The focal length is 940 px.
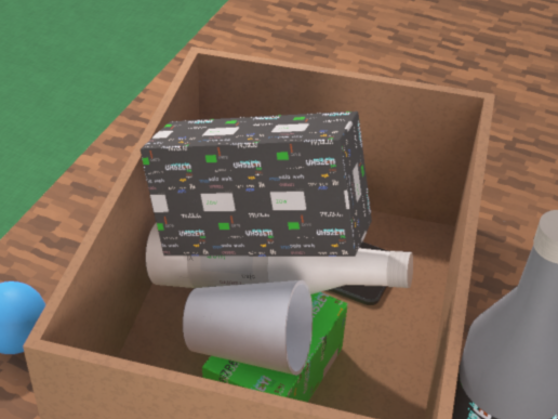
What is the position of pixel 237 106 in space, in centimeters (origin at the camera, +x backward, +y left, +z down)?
(-97.2, 4.3, -10.6)

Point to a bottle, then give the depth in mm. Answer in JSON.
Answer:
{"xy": [519, 366], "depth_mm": 626}

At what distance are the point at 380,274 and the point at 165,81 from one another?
1.669 feet

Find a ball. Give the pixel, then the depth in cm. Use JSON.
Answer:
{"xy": [8, 316], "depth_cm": 82.2}

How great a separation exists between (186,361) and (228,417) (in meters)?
0.216

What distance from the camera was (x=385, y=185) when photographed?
3.268 feet

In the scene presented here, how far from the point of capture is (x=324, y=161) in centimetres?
71.3

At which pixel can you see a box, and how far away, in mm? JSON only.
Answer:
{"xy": [260, 186], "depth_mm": 739}

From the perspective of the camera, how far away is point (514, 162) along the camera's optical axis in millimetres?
1096

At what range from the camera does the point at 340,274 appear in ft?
2.626

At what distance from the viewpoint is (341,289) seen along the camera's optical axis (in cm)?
92.7

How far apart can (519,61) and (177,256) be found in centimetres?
62.6

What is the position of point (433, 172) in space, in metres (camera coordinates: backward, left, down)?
(-0.970, -0.157, -0.037)

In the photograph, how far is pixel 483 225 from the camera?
101.7 centimetres

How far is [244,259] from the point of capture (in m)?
0.810

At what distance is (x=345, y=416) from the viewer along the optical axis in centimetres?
62.9

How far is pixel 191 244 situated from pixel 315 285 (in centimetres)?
11.2

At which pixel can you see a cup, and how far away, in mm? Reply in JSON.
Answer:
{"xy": [252, 324], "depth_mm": 744}
